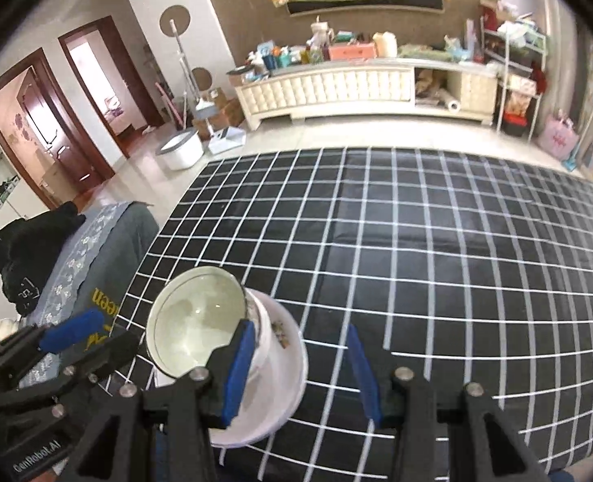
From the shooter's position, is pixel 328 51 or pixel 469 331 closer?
pixel 469 331

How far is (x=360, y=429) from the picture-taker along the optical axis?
19.2cm

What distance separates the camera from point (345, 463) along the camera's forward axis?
0.558ft

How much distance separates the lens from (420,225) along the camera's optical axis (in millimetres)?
332

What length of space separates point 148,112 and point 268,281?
3.672 meters

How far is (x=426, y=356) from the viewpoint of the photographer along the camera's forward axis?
0.730 ft

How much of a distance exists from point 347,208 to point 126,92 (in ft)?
13.394

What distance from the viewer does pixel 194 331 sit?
198mm

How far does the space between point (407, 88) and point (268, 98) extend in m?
0.889

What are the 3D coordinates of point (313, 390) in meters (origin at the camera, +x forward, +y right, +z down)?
(0.231, 0.018, 0.158)

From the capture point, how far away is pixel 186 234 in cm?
44.4

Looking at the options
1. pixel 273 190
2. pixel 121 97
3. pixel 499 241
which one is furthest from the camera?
pixel 121 97

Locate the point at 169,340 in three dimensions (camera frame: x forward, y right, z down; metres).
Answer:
(0.183, -0.111, 0.084)

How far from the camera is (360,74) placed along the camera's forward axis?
1216mm

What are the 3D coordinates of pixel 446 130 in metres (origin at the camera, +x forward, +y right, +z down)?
(1.215, 0.905, -0.696)

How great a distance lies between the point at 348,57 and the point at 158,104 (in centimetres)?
281.6

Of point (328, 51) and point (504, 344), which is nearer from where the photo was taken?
point (504, 344)

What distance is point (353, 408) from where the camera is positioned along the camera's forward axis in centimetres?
20.8

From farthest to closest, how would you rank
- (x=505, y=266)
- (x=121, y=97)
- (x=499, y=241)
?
(x=121, y=97), (x=499, y=241), (x=505, y=266)

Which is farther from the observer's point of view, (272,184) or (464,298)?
(272,184)

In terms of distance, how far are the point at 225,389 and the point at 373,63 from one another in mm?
1591

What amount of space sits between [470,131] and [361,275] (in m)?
1.529

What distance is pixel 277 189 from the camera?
17.95 inches
